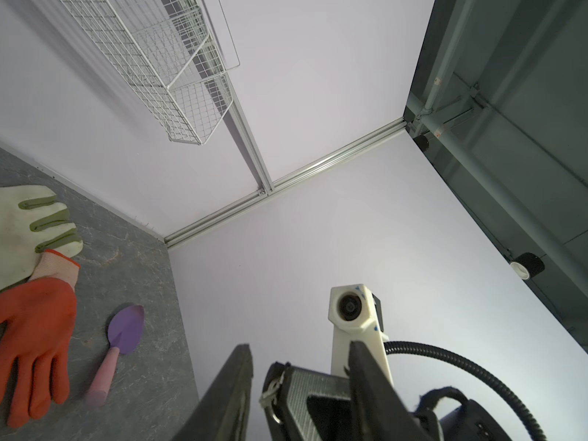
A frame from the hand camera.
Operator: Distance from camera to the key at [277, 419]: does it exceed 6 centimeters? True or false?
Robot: True.
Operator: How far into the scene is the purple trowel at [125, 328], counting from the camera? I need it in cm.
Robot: About 48.7 centimeters.
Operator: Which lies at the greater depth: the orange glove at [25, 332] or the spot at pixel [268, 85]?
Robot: The spot at pixel [268, 85].
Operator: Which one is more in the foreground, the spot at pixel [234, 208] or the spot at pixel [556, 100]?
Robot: The spot at pixel [234, 208].
